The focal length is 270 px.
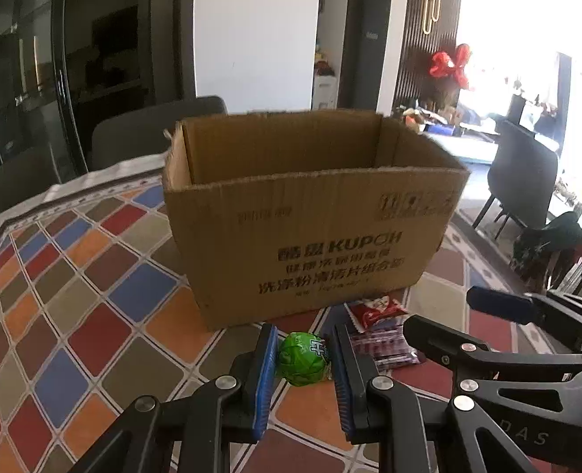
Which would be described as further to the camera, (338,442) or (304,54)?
(304,54)

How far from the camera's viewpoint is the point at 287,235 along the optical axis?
17.7 cm

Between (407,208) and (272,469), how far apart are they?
220 mm

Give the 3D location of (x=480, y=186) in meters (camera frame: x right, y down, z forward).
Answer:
(1.871, -0.550, 2.194)

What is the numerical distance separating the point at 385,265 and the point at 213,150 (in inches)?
8.03

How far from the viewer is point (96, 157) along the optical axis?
530mm

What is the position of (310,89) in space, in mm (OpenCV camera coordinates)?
(93, -782, 1290)

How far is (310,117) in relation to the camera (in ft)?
0.885

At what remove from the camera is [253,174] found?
0.295 m

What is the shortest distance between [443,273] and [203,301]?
0.277m

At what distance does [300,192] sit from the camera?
6.21 inches

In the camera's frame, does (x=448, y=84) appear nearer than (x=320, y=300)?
No

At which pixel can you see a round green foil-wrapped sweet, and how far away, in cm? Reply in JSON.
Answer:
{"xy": [303, 359], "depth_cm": 10.4}

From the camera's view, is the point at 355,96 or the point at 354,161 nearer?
the point at 354,161

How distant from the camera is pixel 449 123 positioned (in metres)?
2.115

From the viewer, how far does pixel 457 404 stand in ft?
0.186

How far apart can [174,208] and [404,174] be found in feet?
0.474

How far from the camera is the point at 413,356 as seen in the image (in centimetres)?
21.2
